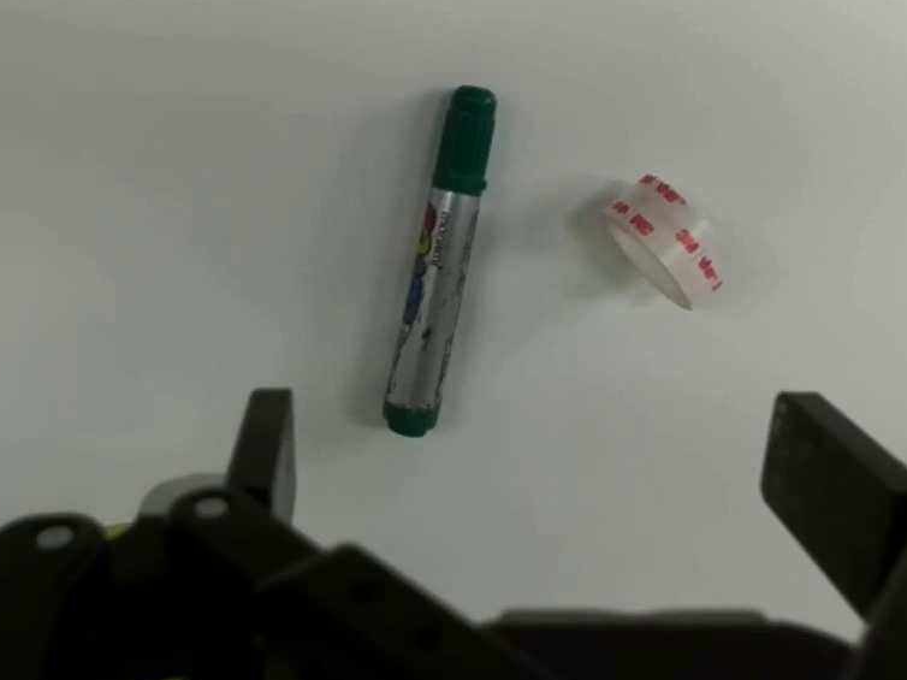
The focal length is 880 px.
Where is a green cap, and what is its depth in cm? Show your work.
Position in the image: (469, 116)
Opposite edges: (457, 191), (478, 87)
Size in the image = sqrt((478 - 457)**2 + (191 - 87)**2) = 106 px
Real size ~ 3.3 cm
Distance from the camera = focal length * real size / size in the image = 880 * 3.3 / 106 = 27.4 cm
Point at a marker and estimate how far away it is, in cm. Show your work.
Position in the image: (410, 407)
Opposite edges: (404, 435), (476, 88)
Size in the image = sqrt((476 - 404)**2 + (435 - 88)**2) = 354 px
Real size ~ 11.8 cm
Distance from the camera = focal length * real size / size in the image = 880 * 11.8 / 354 = 29.3 cm
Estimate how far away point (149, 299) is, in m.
0.300
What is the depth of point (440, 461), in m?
0.330
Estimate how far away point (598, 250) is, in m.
0.312
